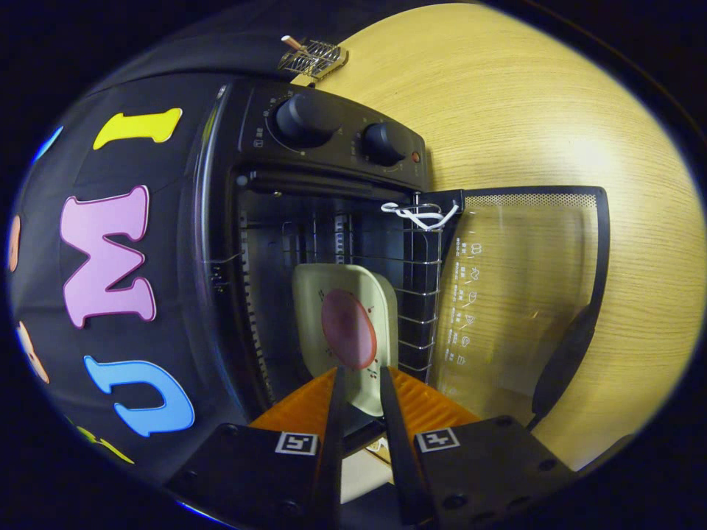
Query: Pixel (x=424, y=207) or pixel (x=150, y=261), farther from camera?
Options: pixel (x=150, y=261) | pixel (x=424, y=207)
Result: pixel (x=150, y=261)
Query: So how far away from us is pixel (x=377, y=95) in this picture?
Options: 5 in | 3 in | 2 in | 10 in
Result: 10 in
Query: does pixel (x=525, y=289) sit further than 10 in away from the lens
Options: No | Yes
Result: No
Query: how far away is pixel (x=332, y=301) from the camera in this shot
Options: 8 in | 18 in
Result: 8 in
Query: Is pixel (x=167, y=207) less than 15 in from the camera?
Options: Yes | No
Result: No
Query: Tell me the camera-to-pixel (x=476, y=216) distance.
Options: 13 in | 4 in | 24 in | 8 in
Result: 8 in
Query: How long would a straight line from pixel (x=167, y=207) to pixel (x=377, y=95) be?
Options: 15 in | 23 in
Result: 23 in
